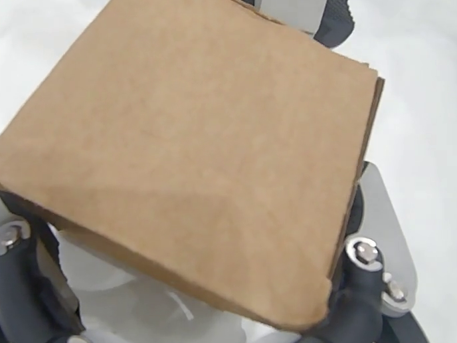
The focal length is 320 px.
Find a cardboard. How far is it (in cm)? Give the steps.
Location: (194, 141)
Endpoints: (54, 68), (345, 217)
Span in pixels = sqrt((345 - 54)^2 + (217 - 68)^2) = 327 px
Physical span ≈ 8.5 cm
Distance from the camera = focal length * physical span / span in pixels = 320 * 8.5 / 327 = 8.3 cm
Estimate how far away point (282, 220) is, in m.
0.076
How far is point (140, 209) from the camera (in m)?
0.070
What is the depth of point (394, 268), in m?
0.082
